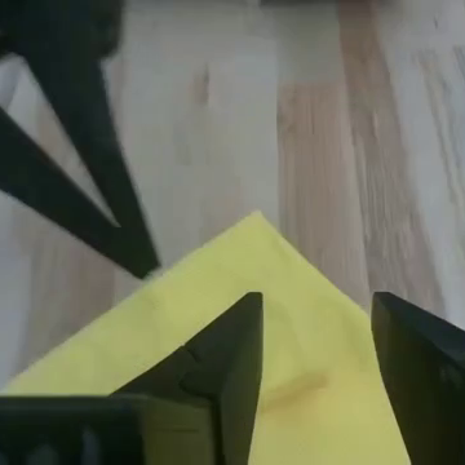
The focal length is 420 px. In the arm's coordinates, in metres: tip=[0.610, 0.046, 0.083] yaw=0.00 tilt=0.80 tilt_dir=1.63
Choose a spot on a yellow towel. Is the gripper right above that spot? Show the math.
Yellow towel: pixel (326, 424)
Spot straight below the gripper: (310, 362)
Gap right in the picture ≈ 0.006 m
Gap up in the picture ≈ -0.027 m
Picture right, in the arm's axes = (cos(yaw), sin(yaw)) = (cos(0.00), sin(0.00)) = (1.000, 0.000)
Picture up, in the arm's axes = (-sin(yaw), cos(yaw)) = (0.000, 1.000)
Move = gap right × picture right + gap up × picture up = 0.006 × (1.000, 0.000) + (-0.027) × (0.000, 1.000) = (0.006, -0.027) m
New position = tip + move = (0.610, 0.046) + (0.006, -0.027) = (0.616, 0.019) m
Distance to move = √(0.006² + (-0.027)²) = 0.028 m
Lined up (within 0.02 m)? 0.028 ≥ 0.02, so no
